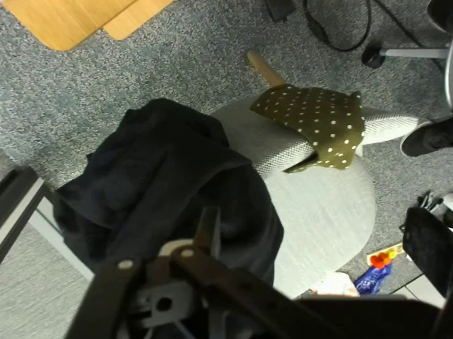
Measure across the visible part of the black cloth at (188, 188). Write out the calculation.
Physical size ≈ 17.1 cm
Edges: (72, 180), (269, 195)
Apparent size = √((269 - 72)² + (195 - 180)²) = 198 px
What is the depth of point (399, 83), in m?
1.25
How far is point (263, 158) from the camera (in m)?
0.33
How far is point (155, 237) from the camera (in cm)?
25.7
